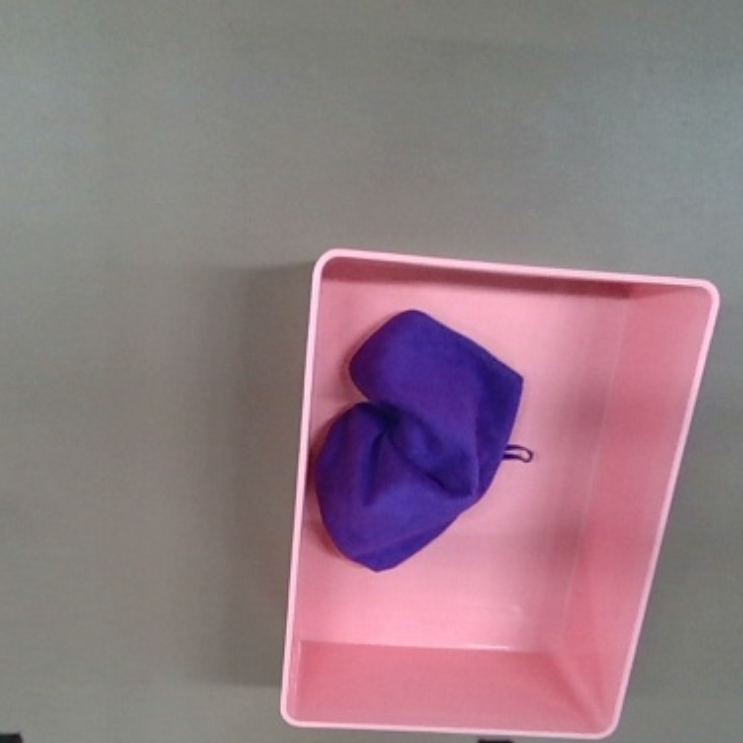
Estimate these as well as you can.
Query: After the wrist spins the camera 180 degrees about its viewing axis, where does the pink bin seen at (651, 514) appear, right or left?
Result: Left.
Query: Does the left side of the frame lie nearer to the pink bin seen at (651, 514) than the right side does?
Result: No.
